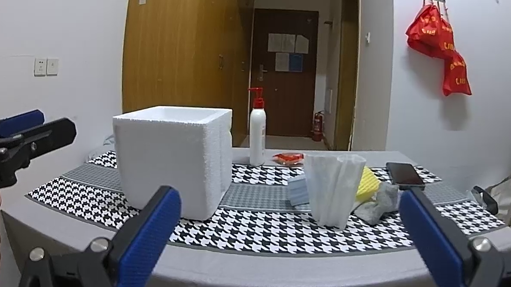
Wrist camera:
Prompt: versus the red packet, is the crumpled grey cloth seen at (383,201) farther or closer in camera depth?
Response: closer

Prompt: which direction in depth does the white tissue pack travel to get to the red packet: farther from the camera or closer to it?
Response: farther

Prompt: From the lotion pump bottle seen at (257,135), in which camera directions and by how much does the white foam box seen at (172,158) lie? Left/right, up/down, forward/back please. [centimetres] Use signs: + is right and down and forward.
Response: (-9.4, 1.2, -29.1)

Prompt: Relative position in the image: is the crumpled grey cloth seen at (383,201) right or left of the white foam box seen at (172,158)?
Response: right

